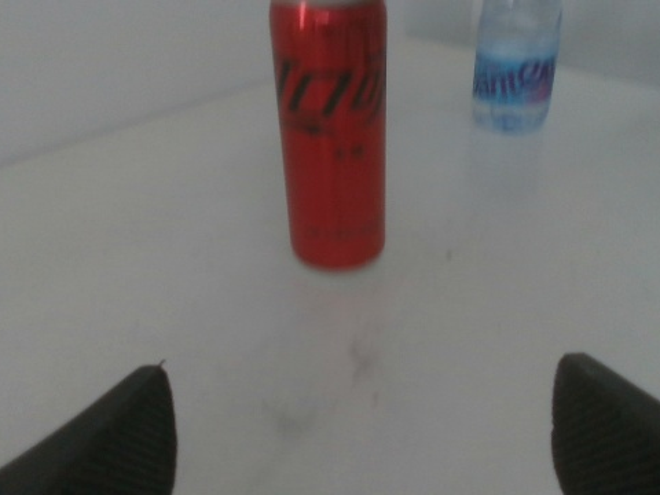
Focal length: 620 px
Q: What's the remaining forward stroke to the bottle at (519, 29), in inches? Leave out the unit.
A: 15.1
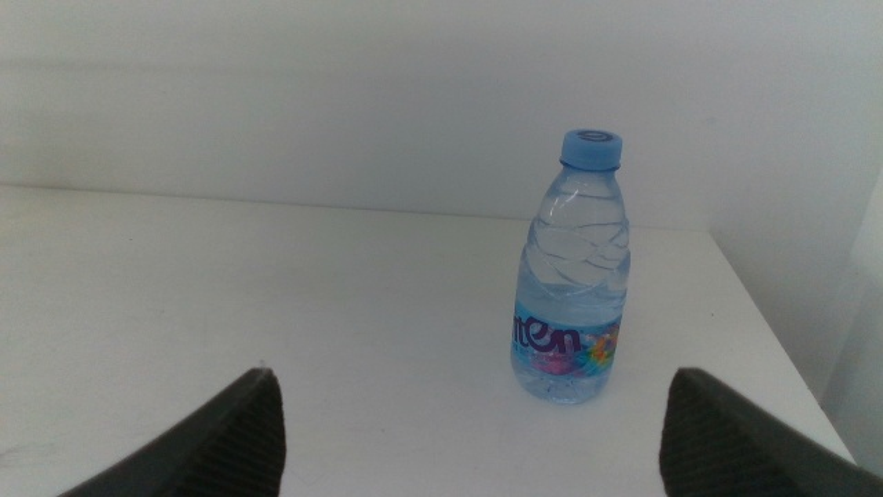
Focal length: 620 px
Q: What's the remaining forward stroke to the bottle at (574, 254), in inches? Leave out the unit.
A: 8.8
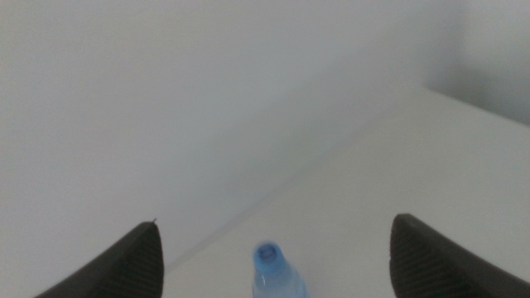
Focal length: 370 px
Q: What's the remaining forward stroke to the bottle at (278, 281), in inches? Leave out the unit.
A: 9.5
